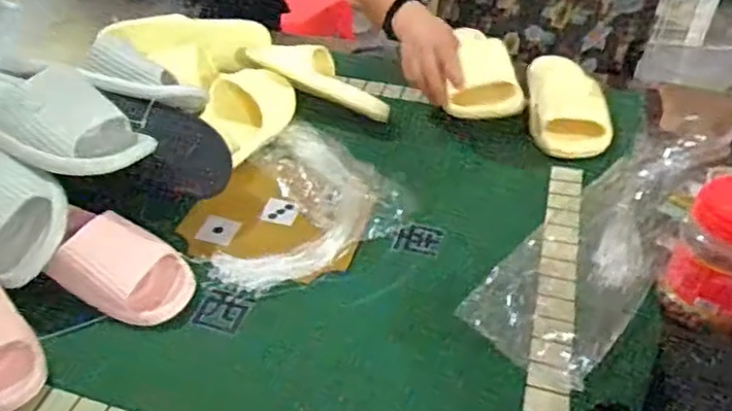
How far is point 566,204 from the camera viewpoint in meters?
0.823

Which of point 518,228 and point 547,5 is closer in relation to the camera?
point 518,228

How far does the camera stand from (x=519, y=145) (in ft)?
3.013

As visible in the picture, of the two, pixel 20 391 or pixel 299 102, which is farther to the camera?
pixel 299 102

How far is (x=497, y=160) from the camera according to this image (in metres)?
0.898

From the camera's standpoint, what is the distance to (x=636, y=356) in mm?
636

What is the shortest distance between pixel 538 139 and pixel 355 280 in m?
0.348

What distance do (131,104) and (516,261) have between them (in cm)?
44.8

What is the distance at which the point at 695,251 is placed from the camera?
0.665m

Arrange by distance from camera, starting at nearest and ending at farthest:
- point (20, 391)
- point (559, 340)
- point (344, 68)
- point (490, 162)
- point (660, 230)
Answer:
point (20, 391)
point (559, 340)
point (660, 230)
point (490, 162)
point (344, 68)

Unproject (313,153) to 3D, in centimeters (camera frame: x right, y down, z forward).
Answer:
(-6.9, -6.8, 87.2)

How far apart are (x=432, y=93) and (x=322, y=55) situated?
19.2 cm

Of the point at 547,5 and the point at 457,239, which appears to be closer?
the point at 457,239

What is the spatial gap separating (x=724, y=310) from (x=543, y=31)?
593 mm

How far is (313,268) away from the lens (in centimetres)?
72.1

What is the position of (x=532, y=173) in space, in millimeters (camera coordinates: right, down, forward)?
(214, -41, 878)

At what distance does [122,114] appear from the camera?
0.717m

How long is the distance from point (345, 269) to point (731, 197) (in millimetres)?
376

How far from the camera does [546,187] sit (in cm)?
85.2

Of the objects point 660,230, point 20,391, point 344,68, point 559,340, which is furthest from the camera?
point 344,68

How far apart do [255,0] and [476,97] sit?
23.65 inches

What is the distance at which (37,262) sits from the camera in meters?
0.641

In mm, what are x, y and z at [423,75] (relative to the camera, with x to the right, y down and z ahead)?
(79, -181, 942)
